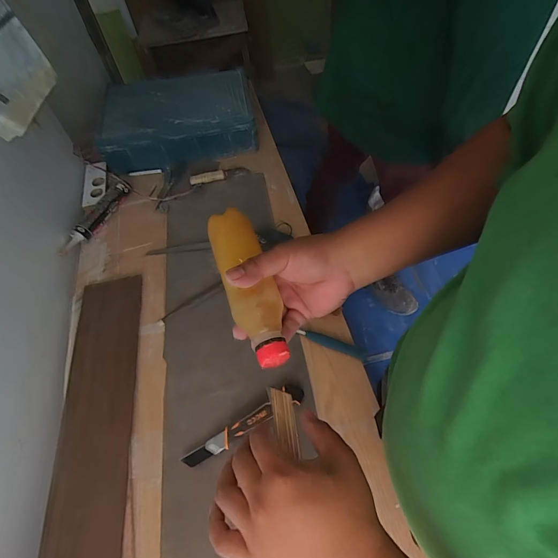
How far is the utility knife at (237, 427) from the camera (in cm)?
64.7
